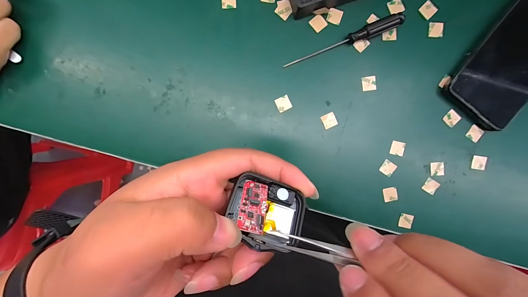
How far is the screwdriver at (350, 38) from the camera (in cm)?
24.8
